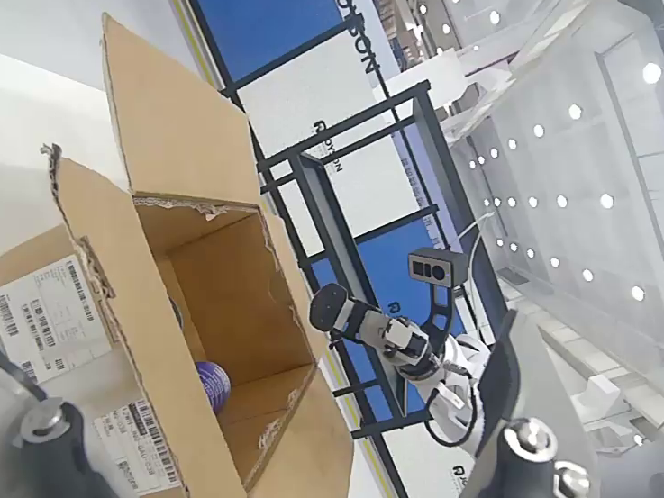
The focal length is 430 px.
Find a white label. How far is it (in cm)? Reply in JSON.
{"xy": [47, 318], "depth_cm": 31.7}
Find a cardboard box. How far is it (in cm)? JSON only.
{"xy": [191, 249], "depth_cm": 61.4}
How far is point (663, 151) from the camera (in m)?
4.200
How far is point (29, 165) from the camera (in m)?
0.433
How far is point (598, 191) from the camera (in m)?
5.094
